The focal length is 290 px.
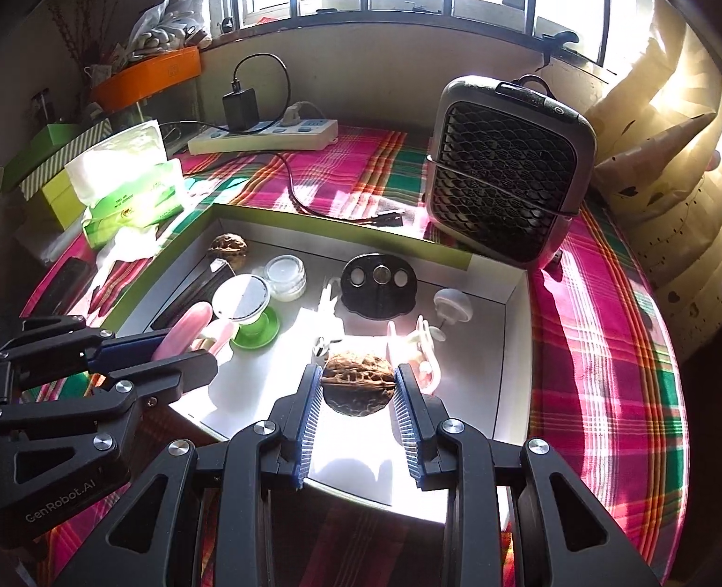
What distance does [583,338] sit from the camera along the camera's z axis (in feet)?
0.544

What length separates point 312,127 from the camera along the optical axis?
354mm

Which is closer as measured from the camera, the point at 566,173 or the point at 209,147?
the point at 566,173

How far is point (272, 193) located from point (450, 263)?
0.197 m

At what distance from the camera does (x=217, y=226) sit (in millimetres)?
218

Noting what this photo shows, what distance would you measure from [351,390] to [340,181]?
245 mm

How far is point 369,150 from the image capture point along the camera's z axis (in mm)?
353

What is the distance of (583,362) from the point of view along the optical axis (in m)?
0.154

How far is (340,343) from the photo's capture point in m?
0.163

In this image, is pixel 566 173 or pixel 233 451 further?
pixel 566 173

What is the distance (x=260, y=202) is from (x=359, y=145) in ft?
0.594

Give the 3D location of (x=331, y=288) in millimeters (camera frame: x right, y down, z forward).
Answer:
(-18, -3, 182)

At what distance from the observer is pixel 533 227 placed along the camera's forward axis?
167mm

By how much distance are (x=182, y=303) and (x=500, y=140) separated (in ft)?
0.721

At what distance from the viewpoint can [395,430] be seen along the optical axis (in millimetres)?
133

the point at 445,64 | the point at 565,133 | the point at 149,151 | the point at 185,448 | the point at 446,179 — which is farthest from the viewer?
the point at 445,64

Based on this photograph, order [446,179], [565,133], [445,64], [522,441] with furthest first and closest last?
1. [445,64]
2. [446,179]
3. [565,133]
4. [522,441]

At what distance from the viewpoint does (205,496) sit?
0.059 metres

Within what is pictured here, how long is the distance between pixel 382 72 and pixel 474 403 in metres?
0.503

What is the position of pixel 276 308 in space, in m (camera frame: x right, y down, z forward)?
(-0.055, 0.010, 0.181)

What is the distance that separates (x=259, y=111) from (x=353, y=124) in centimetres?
22.4

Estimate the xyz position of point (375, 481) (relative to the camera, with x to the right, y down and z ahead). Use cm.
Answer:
(0.7, 8.9, 11.6)

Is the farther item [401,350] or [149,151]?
[149,151]
